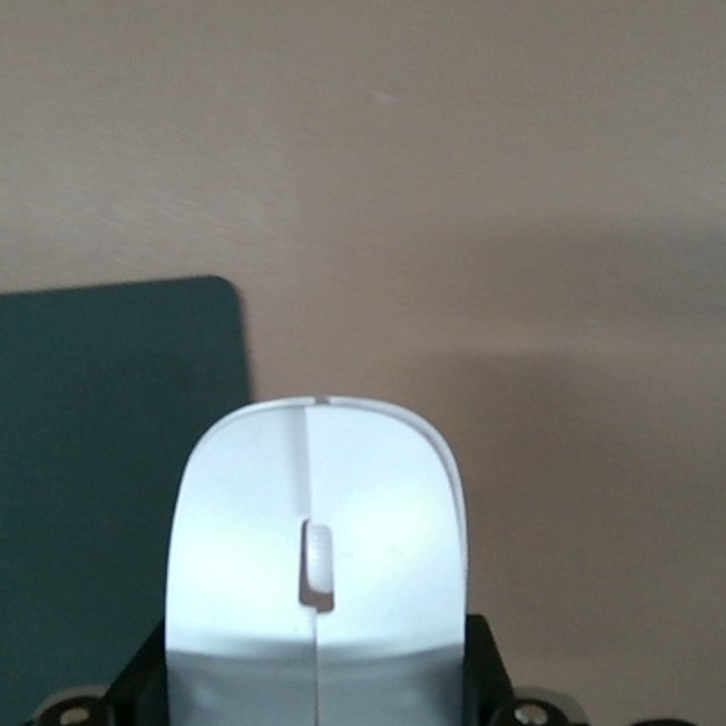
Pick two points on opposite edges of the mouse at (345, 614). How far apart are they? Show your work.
Real span ≈ 5.5 cm
Edges: (166, 614), (463, 614)
Span in pixels = 463 − 166 = 297 px
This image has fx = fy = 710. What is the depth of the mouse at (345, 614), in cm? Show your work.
Depth = focal length × real span ÷ span in pixels = 710 × 5.5 ÷ 297 = 13.1 cm
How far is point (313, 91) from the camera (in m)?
0.229
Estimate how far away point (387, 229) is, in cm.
23.7
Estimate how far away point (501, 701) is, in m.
0.121
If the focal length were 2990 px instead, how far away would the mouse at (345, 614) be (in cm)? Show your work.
Depth = focal length × real span ÷ span in pixels = 2990 × 5.5 ÷ 297 = 55.4 cm
